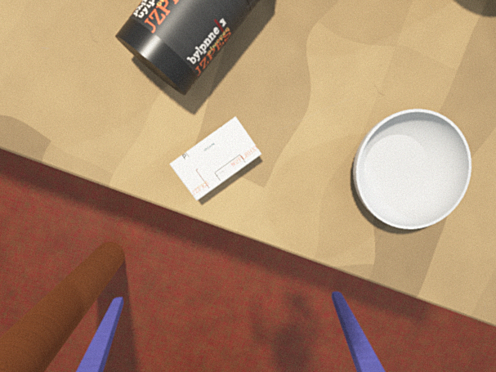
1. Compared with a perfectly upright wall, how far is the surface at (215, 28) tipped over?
44°
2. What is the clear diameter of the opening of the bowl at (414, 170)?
89 mm
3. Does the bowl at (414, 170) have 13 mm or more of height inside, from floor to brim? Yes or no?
yes
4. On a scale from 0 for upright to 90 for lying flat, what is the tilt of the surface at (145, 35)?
74°
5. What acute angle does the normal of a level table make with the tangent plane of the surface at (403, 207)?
48°
